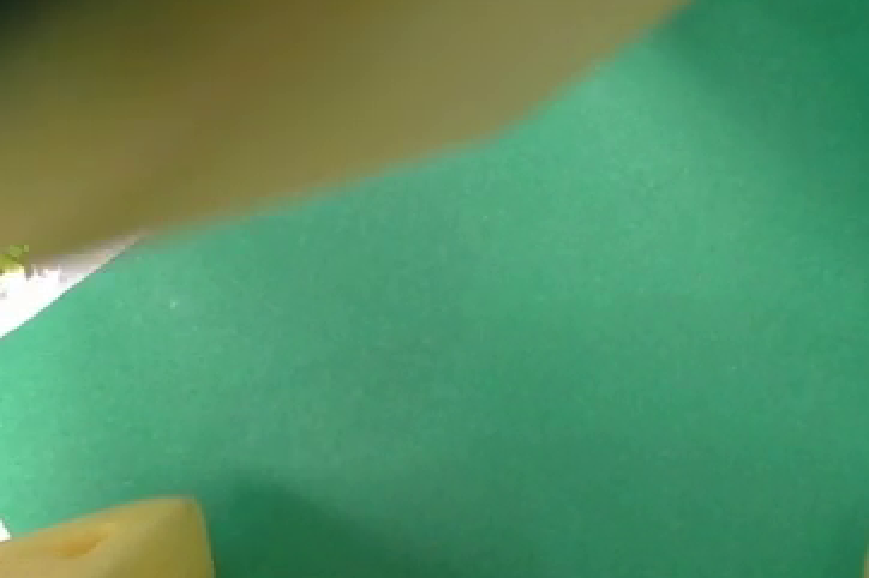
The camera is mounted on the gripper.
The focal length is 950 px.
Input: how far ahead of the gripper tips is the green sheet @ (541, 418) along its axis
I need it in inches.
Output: 0.4 inches
